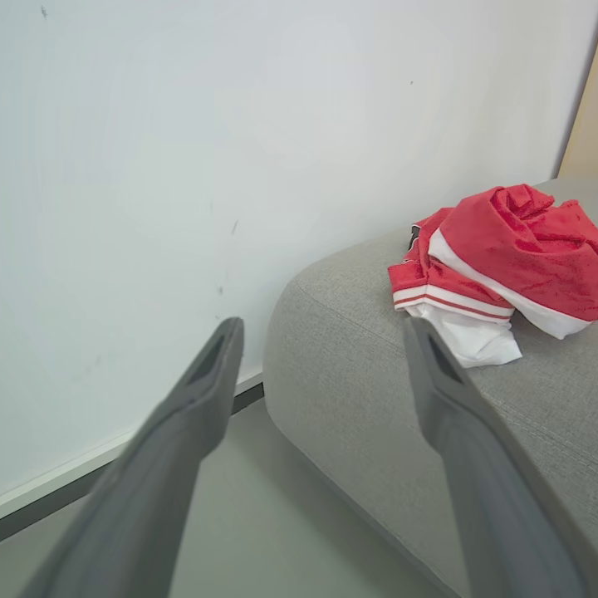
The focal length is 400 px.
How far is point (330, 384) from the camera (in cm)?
45.7
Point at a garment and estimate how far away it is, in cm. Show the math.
Pixel: (507, 254)
Opposite edges: (476, 195), (532, 322)
Size in the image = √((532 - 476)² + (322 - 195)²) = 139 px
True size ≈ 12.7 cm
Distance from the camera = focal length · true size / size in the image = 400 · 12.7 / 139 = 36.5 cm
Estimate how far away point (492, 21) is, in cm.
77.9
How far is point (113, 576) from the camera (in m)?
0.053
